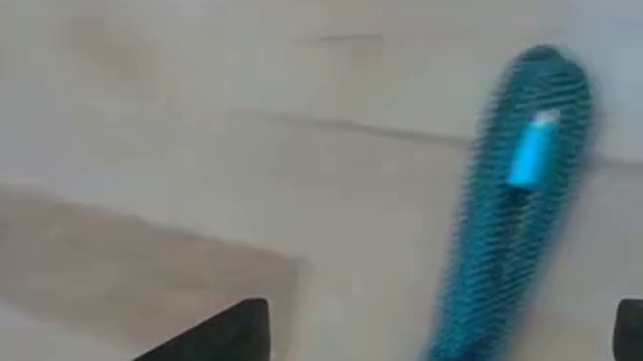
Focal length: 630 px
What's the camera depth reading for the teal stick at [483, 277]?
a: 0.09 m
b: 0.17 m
b
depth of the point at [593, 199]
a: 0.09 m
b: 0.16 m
b
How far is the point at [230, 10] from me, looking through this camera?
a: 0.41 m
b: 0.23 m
b
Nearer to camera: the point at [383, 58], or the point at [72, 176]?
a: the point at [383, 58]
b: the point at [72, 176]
a
